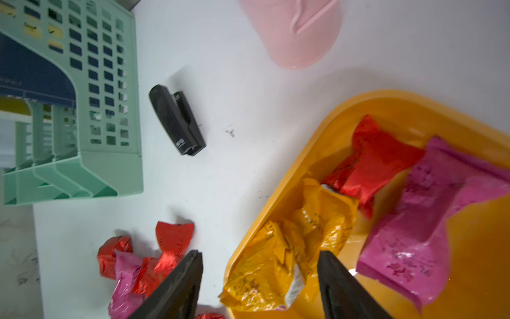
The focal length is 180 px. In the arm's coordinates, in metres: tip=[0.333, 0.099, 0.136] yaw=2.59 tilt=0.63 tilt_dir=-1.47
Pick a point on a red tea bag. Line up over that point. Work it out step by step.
Red tea bag: at (381, 156)
Going straight down, the gripper lands at: (294, 214)
Gap right in the picture: about 0.072 m
Gap up in the picture: about 0.054 m
Picture right, in the arm's axes = (cos(yaw), sin(yaw)) = (cos(2.59), sin(2.59)) = (-0.852, 0.524)
Picture up, in the arm's axes = (-sin(yaw), cos(yaw)) = (-0.524, -0.852)
Move = gap right * picture right + gap up * picture up = 0.072 * (-0.852, 0.524) + 0.054 * (-0.524, -0.852) = (-0.090, -0.008) m
New position = tip + move = (0.333, 0.099) + (-0.090, -0.008) = (0.243, 0.091) m
Distance to move = sqrt((-0.090)^2 + (-0.008)^2) = 0.090 m
Lined up to begin with (within 0.02 m)? 0.090 >= 0.02, so no
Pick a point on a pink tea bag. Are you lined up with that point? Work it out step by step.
Pink tea bag: at (404, 257)
Going straight down, the gripper lands at: (294, 214)
Gap right in the picture: about 0.085 m
Gap up in the picture: about -0.017 m
Picture right, in the arm's axes = (cos(yaw), sin(yaw)) = (cos(2.59), sin(2.59)) = (-0.852, 0.524)
Picture up, in the arm's axes = (-sin(yaw), cos(yaw)) = (-0.524, -0.852)
Move = gap right * picture right + gap up * picture up = 0.085 * (-0.852, 0.524) + (-0.017) * (-0.524, -0.852) = (-0.064, 0.059) m
New position = tip + move = (0.333, 0.099) + (-0.064, 0.059) = (0.269, 0.158) m
Distance to move = sqrt((-0.064)^2 + 0.059^2) = 0.087 m
Lined up (within 0.02 m)? 0.087 >= 0.02, so no
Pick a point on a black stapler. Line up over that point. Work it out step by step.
Black stapler: at (170, 105)
Going straight down, the gripper lands at: (294, 214)
Gap right in the picture: about -0.170 m
Gap up in the picture: about 0.122 m
Picture right, in the arm's axes = (cos(yaw), sin(yaw)) = (cos(2.59), sin(2.59)) = (-0.852, 0.524)
Picture up, in the arm's axes = (-sin(yaw), cos(yaw)) = (-0.524, -0.852)
Move = gap right * picture right + gap up * picture up = -0.170 * (-0.852, 0.524) + 0.122 * (-0.524, -0.852) = (0.081, -0.193) m
New position = tip + move = (0.333, 0.099) + (0.081, -0.193) = (0.414, -0.094) m
Distance to move = sqrt(0.081^2 + (-0.193)^2) = 0.209 m
Lined up to begin with (within 0.02 m)? 0.209 >= 0.02, so no
